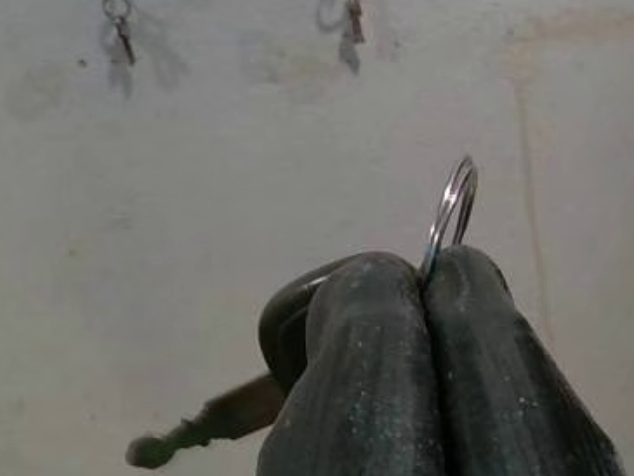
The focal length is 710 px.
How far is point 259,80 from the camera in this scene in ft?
2.519

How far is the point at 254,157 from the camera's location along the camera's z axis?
80.0 cm

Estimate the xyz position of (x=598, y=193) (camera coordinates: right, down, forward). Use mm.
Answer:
(316, -50, 774)

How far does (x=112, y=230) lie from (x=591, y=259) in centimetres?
56.6

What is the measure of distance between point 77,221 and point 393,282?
0.826m

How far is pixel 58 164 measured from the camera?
83.3cm

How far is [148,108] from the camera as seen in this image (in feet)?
2.606

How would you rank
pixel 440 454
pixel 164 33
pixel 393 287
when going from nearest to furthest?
pixel 440 454 < pixel 393 287 < pixel 164 33

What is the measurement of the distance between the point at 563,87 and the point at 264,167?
1.103ft

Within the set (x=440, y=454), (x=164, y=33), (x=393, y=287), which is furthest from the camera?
(x=164, y=33)

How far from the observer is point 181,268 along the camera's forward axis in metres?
0.860

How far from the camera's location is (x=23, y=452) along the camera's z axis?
100.2 centimetres

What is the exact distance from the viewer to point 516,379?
6.4 centimetres

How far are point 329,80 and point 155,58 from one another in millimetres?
188

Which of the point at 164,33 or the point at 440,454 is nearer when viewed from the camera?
the point at 440,454

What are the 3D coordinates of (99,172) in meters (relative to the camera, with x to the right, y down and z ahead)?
(-0.249, -0.075, 0.830)

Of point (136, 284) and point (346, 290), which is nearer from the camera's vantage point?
point (346, 290)

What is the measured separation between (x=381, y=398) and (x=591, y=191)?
776 mm

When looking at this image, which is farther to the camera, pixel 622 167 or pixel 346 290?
pixel 622 167

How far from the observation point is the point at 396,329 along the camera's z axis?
0.072m

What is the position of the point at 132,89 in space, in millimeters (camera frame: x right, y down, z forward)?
(-201, -163, 789)

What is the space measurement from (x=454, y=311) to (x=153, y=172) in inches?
30.49

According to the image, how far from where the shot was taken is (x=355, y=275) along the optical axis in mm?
87
